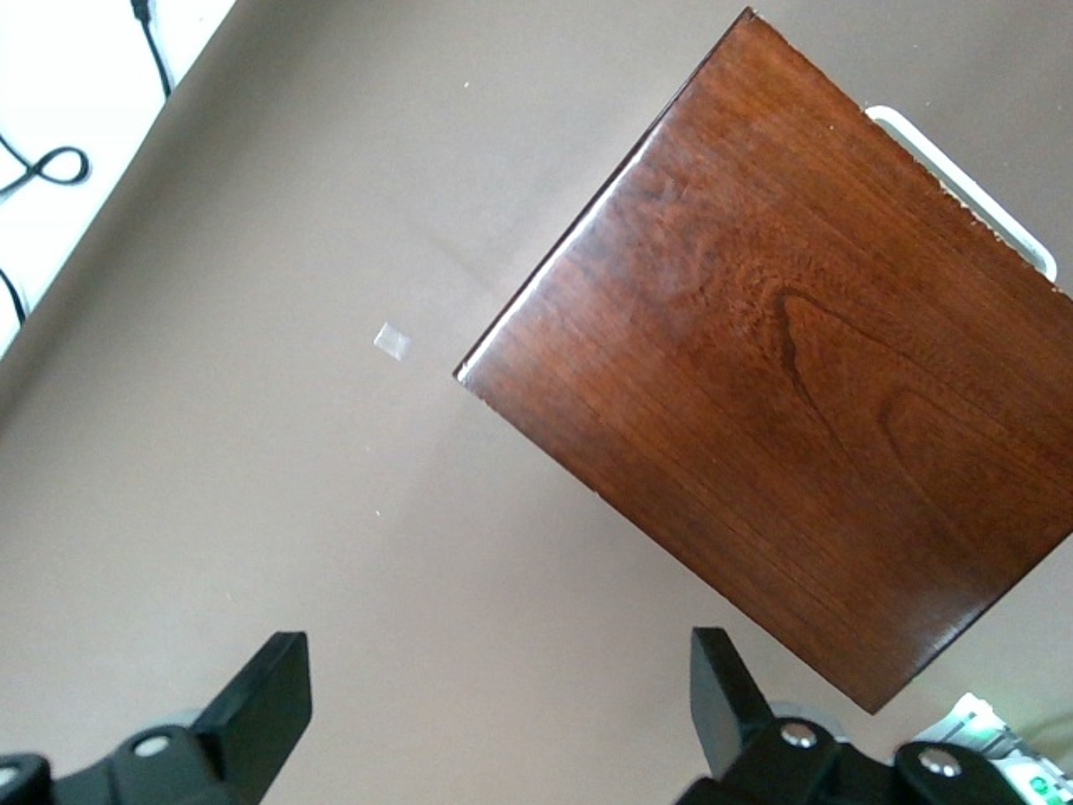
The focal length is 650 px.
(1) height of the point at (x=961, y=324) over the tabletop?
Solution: around 20.8 centimeters
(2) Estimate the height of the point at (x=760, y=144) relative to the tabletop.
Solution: around 20.8 centimeters
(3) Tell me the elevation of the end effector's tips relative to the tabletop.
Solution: around 43.7 centimeters
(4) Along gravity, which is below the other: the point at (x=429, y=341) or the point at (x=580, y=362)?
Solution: the point at (x=429, y=341)
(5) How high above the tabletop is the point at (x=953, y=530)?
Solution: around 20.9 centimeters
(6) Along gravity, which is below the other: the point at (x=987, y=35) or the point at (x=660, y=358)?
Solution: the point at (x=987, y=35)
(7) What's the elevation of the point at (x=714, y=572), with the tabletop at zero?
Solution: around 20.9 centimeters
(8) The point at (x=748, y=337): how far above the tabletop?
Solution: around 20.9 centimeters
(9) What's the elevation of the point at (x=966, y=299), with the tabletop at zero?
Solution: around 20.8 centimeters
